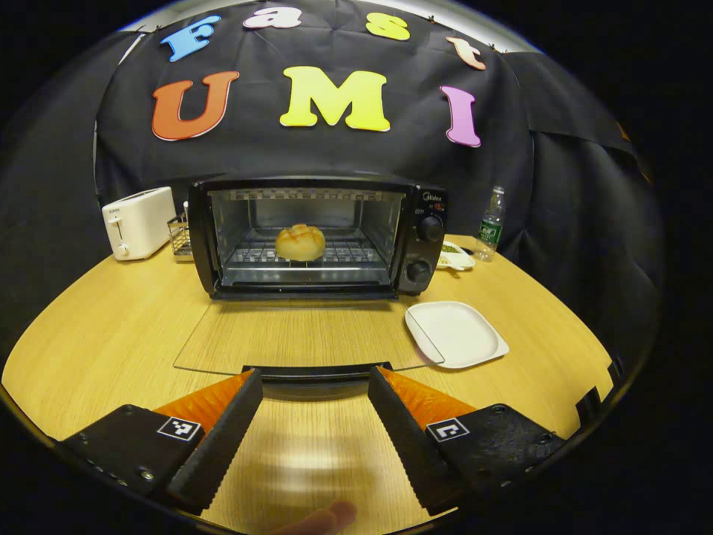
what depth is the white toaster at pixel 137,221 at 0.317 m
The golden bun at pixel 300,242 and the point at 362,185: which of them is farther from the lens? the golden bun at pixel 300,242
Does the empty white square plate at pixel 457,334 lie beyond 0.5 m of the camera? no
